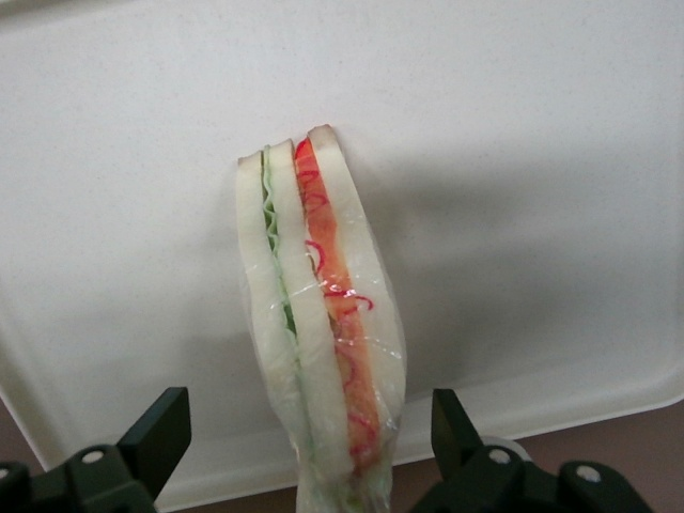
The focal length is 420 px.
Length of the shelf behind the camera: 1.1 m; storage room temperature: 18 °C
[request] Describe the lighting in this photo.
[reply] The lighting is soft and somewhat dim, with diffuse shadows on the pale surface.
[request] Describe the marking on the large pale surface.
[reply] Fine, faint speckles
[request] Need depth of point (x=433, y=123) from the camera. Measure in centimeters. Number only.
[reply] 19.0
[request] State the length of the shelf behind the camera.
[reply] The shelf behind the camera is 1.1 m long.
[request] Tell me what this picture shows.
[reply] A sandwich in clear wrapping sits on a white tray, with two black gripper fingers at the bottom of the view.
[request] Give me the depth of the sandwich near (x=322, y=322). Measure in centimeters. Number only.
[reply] 14.2
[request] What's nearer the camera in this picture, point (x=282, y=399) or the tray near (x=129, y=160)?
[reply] point (x=282, y=399)
